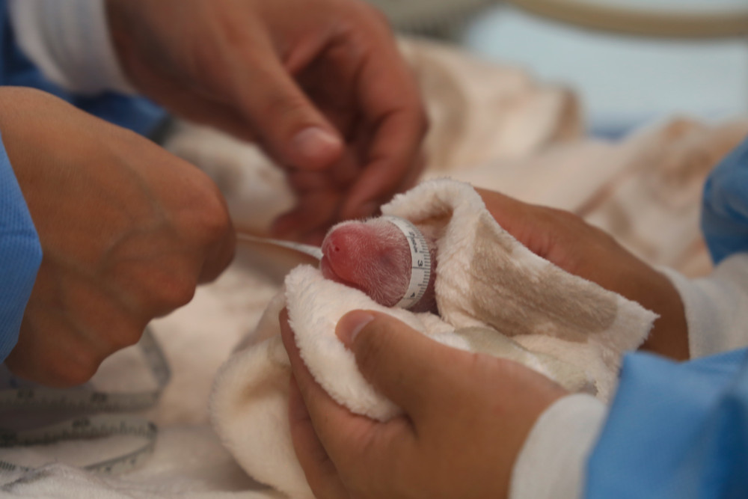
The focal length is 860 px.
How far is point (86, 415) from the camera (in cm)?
48.7
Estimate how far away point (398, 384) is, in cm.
34.8
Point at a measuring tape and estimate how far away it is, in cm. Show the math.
Location: (413, 245)
Edges: (236, 233), (429, 265)
Apparent size = sqrt((429 - 236)^2 + (265 - 233)^2) = 196 px
True size: about 9.0 cm
Distance from the camera = focal length * true size / apparent size = 860 * 9.0 / 196 = 39.5 cm
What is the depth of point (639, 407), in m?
0.314
